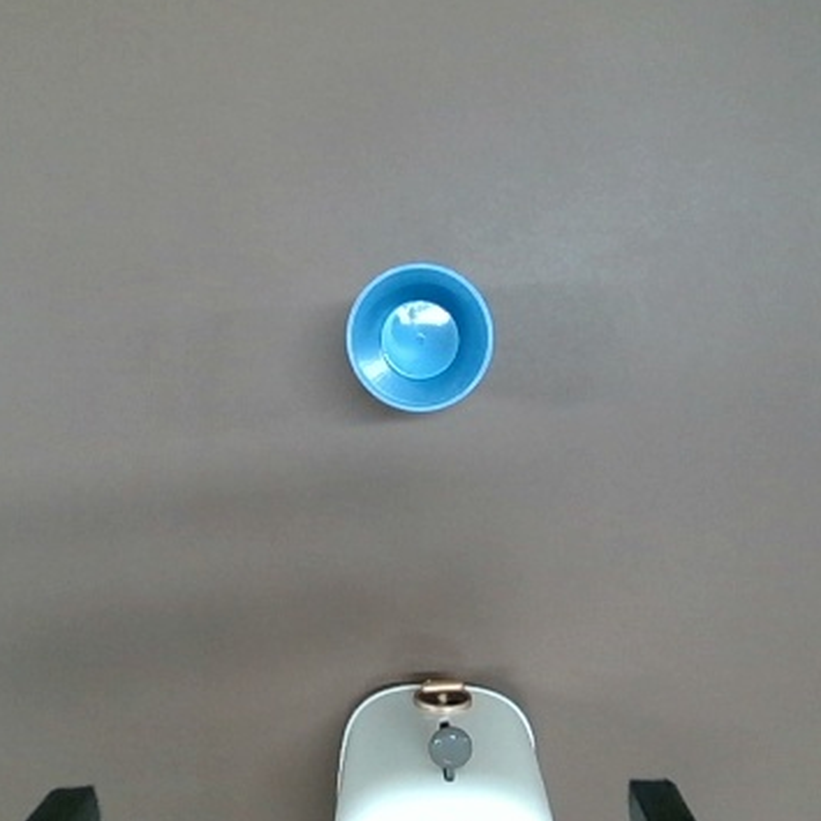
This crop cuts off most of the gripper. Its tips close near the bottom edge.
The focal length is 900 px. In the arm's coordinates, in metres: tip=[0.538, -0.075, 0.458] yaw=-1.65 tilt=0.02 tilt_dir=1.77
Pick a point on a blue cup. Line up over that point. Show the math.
Blue cup: at (422, 331)
Where the gripper would land: (418, 476)
Gap right in the picture ≈ 0.005 m
Gap up in the picture ≈ 0.099 m
Picture right, in the arm's axes = (cos(yaw), sin(yaw)) = (cos(-1.65), sin(-1.65)) = (-0.079, -0.997)
Picture up, in the arm's axes = (-sin(yaw), cos(yaw)) = (0.997, -0.079)
Move = gap right · picture right + gap up · picture up = 0.005 · (-0.079, -0.997) + 0.099 · (0.997, -0.079) = (0.098, -0.013) m
Goal = tip + move = (0.538, -0.075) + (0.098, -0.013) = (0.636, -0.088) m
Distance to move = √(0.098² + (-0.013)²) = 0.099 m
Lined up to begin with (within 0.02 m)? 0.099 ≥ 0.02, so no
